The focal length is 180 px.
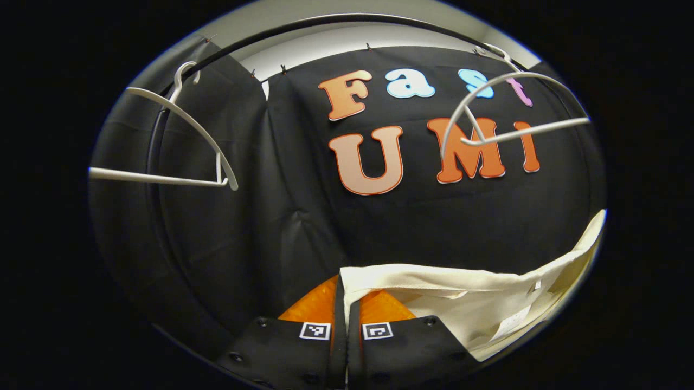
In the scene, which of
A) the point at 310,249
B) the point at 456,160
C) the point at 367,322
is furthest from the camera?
the point at 310,249

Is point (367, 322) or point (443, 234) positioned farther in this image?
point (443, 234)

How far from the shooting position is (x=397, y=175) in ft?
2.159

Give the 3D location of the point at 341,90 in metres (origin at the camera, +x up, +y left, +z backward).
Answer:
(0.577, 0.025, -0.675)

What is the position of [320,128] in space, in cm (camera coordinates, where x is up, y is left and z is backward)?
(36.3, 12.0, -73.6)

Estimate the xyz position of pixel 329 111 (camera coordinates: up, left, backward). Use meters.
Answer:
(0.445, 0.076, -0.704)

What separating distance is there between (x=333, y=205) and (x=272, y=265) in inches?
16.07

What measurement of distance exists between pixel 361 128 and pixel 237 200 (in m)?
0.570

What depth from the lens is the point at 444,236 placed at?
2.215 feet

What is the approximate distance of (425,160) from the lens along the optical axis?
0.617 m

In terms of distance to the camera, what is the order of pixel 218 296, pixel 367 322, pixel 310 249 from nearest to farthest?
pixel 367 322 → pixel 218 296 → pixel 310 249

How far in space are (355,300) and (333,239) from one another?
761 millimetres

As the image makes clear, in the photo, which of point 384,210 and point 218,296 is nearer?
point 218,296

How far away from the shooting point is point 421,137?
1.994 ft

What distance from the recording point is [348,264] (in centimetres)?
85.9

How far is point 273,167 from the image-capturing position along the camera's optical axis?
2.346ft

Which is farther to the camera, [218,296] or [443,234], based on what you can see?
[443,234]

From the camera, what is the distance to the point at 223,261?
361mm

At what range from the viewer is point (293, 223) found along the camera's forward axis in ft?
2.370

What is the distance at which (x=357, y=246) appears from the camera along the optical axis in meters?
0.801

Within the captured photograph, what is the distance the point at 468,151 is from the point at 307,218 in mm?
783

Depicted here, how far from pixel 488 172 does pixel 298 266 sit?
0.931 metres

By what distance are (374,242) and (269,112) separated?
94.6 centimetres
